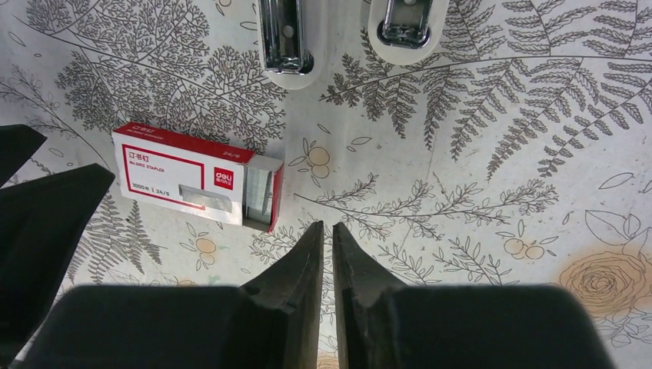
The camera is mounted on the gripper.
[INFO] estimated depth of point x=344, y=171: 161 millimetres.
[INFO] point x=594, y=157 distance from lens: 137 millimetres.
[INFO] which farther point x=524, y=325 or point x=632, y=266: Point x=632, y=266.
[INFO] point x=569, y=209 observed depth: 149 millimetres.
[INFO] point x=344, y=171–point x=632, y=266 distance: 143 millimetres.
